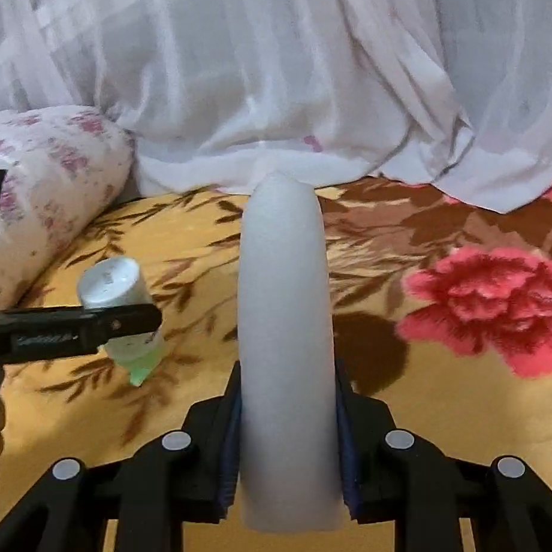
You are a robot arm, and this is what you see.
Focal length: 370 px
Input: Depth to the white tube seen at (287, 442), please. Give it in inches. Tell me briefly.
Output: In camera coordinates, the white tube seen at (287, 442) has a depth of 3.4 inches.
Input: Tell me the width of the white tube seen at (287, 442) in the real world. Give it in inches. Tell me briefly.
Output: Side to side, the width of the white tube seen at (287, 442) is about 1.0 inches.
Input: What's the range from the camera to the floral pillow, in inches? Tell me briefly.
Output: The range from the camera to the floral pillow is 21.0 inches.
